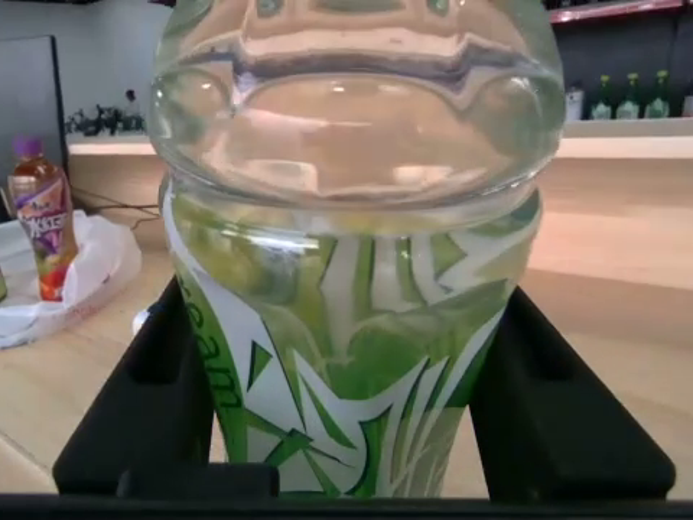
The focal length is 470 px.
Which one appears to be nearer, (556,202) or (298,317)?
(298,317)

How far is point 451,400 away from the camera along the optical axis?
89 mm

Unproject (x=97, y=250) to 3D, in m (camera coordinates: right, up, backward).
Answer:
(-0.319, 0.012, -0.569)

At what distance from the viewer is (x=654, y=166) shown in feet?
1.526

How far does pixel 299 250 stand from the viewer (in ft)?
0.232

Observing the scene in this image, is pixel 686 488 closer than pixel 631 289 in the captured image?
Yes

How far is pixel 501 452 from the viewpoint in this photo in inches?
3.35

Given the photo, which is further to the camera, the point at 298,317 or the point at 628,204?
the point at 628,204

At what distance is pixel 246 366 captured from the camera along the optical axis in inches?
3.11

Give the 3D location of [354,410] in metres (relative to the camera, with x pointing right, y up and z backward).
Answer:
(0.001, -0.026, -0.080)

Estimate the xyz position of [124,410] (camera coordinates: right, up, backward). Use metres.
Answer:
(-0.035, -0.024, -0.071)

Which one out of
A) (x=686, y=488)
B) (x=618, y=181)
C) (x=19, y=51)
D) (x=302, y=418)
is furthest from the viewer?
(x=19, y=51)

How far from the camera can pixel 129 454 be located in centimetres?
6.4

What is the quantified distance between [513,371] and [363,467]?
0.032 metres

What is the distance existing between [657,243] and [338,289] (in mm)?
516

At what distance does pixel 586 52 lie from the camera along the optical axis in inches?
65.19

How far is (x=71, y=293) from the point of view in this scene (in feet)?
1.673

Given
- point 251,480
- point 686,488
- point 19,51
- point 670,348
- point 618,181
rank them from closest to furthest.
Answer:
point 251,480 → point 686,488 → point 670,348 → point 618,181 → point 19,51

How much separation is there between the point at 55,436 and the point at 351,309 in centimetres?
38.6

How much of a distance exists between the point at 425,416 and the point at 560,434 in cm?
2.2

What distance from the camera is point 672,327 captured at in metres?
0.428

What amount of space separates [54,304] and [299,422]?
529 millimetres

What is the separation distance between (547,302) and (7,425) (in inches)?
20.11
